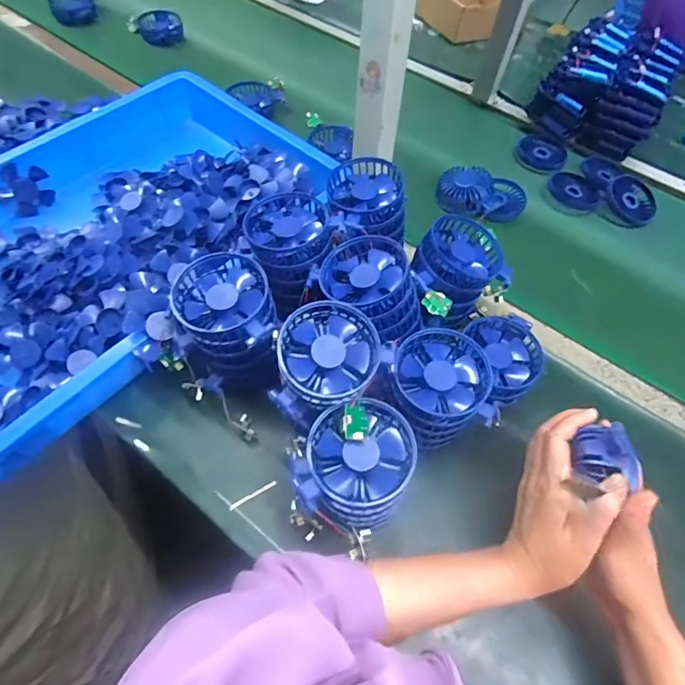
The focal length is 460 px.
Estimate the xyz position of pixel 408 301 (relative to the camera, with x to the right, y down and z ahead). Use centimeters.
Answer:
(6.7, -4.2, 46.1)

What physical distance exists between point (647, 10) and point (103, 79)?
116.8cm

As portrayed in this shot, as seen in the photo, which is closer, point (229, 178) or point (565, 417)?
point (565, 417)

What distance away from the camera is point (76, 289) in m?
0.554

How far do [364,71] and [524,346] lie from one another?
34.5 centimetres

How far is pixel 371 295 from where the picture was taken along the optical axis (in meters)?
0.454

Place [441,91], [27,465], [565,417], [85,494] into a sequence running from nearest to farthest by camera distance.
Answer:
[565,417] → [27,465] → [85,494] → [441,91]

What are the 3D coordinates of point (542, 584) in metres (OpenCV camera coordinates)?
(0.156, 0.188, 0.362)

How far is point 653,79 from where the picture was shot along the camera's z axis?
2.539 ft

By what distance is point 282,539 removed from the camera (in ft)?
1.539

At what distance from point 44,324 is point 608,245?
77.6 centimetres

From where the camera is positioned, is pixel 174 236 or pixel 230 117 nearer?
pixel 174 236

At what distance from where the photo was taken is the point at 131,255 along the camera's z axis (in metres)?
0.542

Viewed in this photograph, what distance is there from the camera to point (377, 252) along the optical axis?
47.5cm

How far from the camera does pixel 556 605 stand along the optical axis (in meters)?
0.455

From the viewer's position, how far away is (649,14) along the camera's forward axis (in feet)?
3.286

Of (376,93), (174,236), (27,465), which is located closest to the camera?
(376,93)

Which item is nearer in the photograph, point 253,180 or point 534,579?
point 534,579

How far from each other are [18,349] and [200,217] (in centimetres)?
25.3

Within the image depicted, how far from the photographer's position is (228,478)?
503 mm

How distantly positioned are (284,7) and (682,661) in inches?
50.37

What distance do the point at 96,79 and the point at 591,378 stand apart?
96.1 cm

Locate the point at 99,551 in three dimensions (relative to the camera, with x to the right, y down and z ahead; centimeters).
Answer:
(-39.6, 34.1, 75.8)
